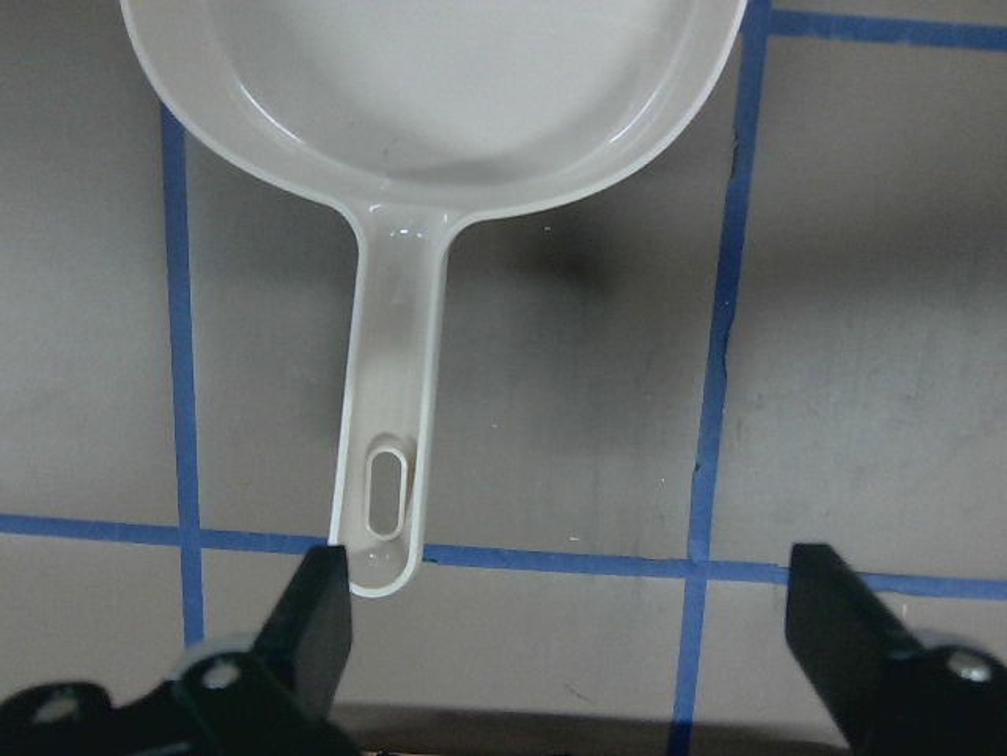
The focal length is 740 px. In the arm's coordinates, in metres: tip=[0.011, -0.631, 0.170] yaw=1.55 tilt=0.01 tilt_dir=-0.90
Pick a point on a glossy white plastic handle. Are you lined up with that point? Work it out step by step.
Glossy white plastic handle: at (379, 503)
Where the gripper would land: (555, 379)
Error right in the image ≈ -0.063 m
Error up in the image ≈ -0.028 m
Image right, in the arm's axes = (cos(yaw), sin(yaw)) = (cos(1.55), sin(1.55)) = (0.021, 1.000)
Image up, in the arm's axes = (-sin(yaw), cos(yaw)) = (-1.000, 0.021)
Move = error right * image right + error up * image up = -0.063 * (0.021, 1.000) + (-0.028) * (-1.000, 0.021) = (0.027, -0.064) m
Target = tip + move = (0.011, -0.631) + (0.027, -0.064) = (0.038, -0.695) m
Length of the move = sqrt(0.027^2 + (-0.064)^2) = 0.069 m
Lined up (within 0.02 m)? 0.069 >= 0.02, so no
